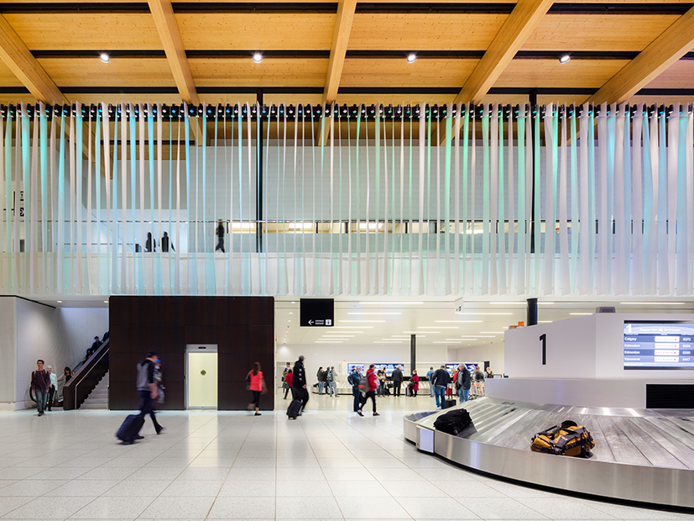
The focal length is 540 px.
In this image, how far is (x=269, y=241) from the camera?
46.5 ft

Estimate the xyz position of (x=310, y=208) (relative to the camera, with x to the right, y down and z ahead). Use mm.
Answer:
(-1025, -1430, 14968)

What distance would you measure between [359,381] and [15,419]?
30.2ft

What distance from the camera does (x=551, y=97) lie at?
16570 mm

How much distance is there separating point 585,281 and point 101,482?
11.5 metres

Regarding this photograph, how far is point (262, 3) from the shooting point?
12.6 metres

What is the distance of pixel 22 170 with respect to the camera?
13819 millimetres

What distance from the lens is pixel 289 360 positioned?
40308mm

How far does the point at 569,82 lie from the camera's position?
15.7 metres

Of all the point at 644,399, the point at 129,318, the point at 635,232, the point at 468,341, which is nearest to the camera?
the point at 644,399

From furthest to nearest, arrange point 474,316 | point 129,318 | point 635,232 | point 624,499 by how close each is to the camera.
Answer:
point 474,316
point 129,318
point 635,232
point 624,499

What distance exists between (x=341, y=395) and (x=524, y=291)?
1886 centimetres

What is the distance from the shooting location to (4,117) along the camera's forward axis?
1418cm

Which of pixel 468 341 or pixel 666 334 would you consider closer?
pixel 666 334

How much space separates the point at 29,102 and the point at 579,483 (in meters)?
17.3

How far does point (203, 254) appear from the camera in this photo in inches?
549

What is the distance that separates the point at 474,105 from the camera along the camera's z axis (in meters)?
14.6

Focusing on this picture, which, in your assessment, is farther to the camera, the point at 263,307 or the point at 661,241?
the point at 263,307

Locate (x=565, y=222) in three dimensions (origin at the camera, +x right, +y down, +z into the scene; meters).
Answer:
(5.46, -0.96, 13.57)

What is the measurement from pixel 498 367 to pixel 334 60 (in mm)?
28753

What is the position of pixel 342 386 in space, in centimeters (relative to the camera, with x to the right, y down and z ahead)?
(-25, 744, 3180)

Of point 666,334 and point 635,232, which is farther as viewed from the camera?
point 635,232

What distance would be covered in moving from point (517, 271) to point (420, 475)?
7918 millimetres
